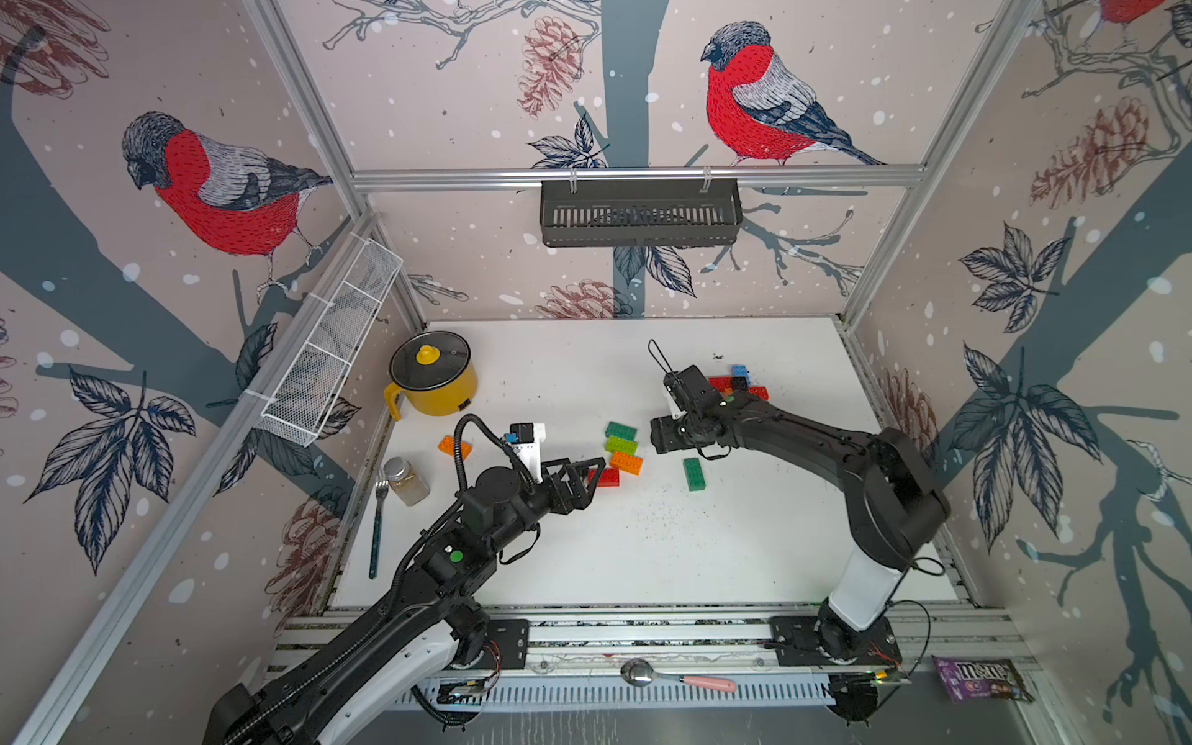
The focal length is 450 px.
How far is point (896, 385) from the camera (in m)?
1.058
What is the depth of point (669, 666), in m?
0.731
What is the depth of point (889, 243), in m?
1.058
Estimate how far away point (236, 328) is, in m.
0.702
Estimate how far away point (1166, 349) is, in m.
0.520
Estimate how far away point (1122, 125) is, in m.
0.557
